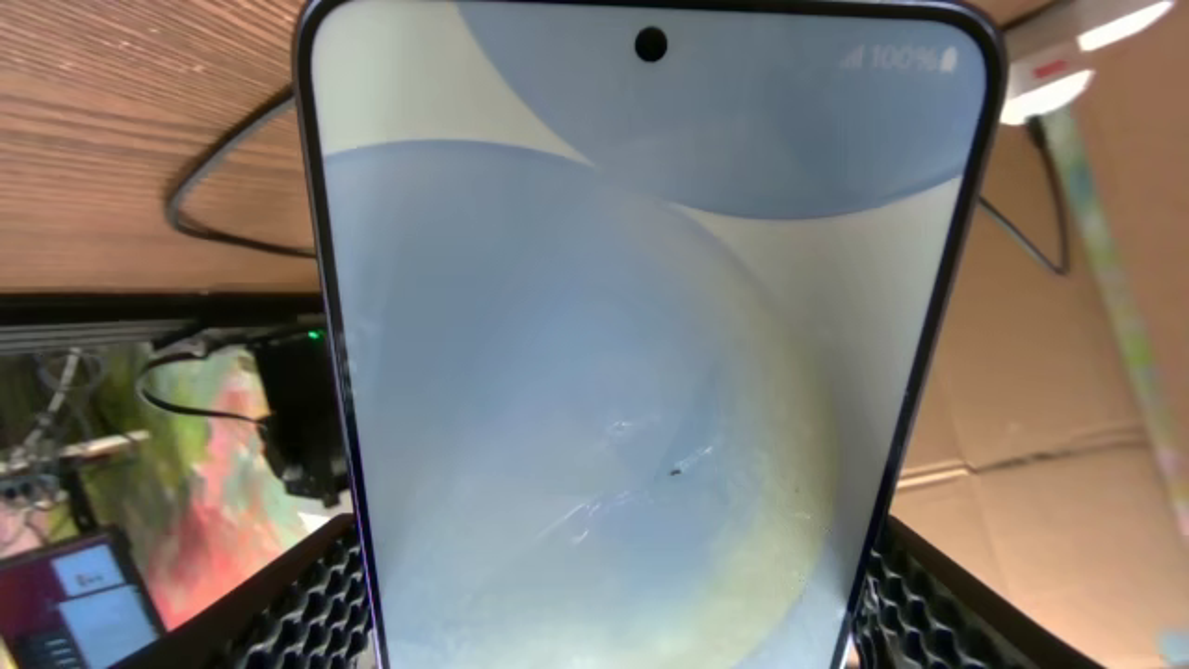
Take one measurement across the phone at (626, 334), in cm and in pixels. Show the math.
True size ≈ 7.5 cm
Opposite edges: (331, 334), (935, 334)
Apparent size = 935 − 331 = 604 px
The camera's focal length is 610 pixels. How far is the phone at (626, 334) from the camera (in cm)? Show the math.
Distance = focal length × true size ÷ apparent size = 610 × 7.5 ÷ 604 = 7.6 cm
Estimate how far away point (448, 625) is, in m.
0.09
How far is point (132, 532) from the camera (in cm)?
136.8
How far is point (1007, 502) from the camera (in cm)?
83.6
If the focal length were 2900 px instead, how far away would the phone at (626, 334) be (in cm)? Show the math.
Distance = focal length × true size ÷ apparent size = 2900 × 7.5 ÷ 604 = 36.0 cm
